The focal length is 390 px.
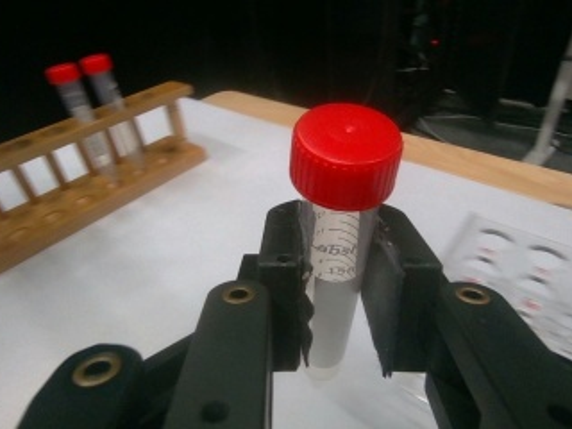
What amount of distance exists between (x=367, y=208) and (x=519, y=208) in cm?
32.0

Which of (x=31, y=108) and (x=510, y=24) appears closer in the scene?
(x=31, y=108)

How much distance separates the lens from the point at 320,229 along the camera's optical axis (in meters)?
0.069

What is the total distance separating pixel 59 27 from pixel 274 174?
3.170 feet

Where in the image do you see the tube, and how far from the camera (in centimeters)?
(336, 269), 7.7 centimeters

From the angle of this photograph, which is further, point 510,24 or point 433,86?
point 433,86

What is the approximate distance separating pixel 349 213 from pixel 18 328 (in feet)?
0.973

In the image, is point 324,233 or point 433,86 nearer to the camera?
point 324,233

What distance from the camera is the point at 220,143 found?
478 millimetres

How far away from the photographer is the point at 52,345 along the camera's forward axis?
258 millimetres

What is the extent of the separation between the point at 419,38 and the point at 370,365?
195.0 cm

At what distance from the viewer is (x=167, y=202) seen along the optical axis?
0.382 m

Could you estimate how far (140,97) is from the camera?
15.15 inches

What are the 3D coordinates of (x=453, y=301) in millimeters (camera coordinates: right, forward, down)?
(29, 66, 15)

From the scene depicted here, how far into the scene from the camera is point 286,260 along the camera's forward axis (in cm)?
6.9

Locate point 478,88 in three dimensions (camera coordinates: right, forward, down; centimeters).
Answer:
(82.1, 163.0, -53.8)

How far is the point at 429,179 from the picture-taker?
0.372 metres

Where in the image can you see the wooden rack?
(50, 197)

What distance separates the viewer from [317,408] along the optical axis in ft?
0.682
